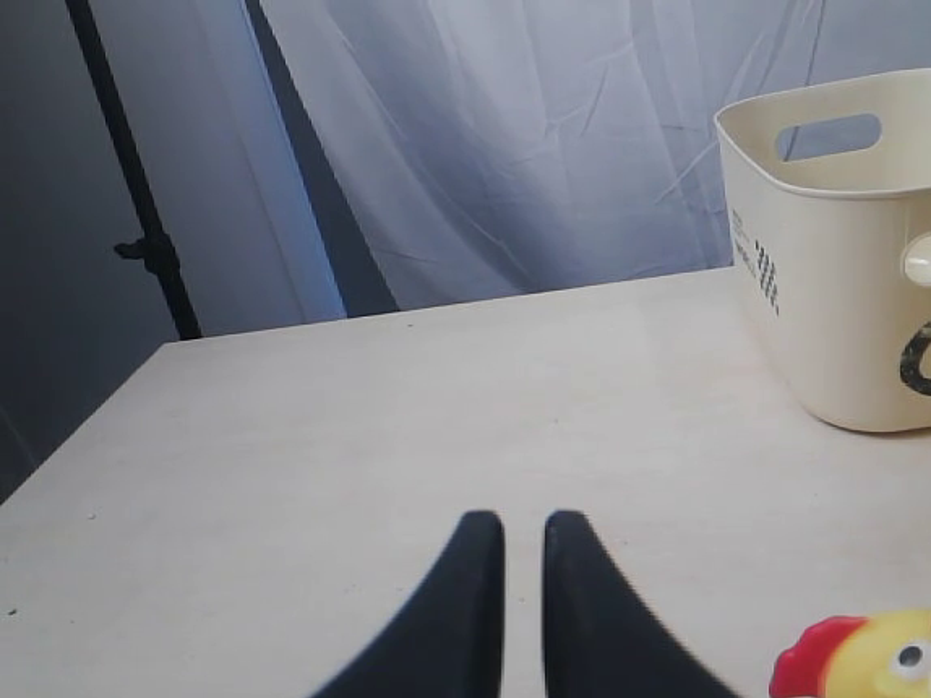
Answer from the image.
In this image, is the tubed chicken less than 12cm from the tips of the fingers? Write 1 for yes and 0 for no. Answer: 0
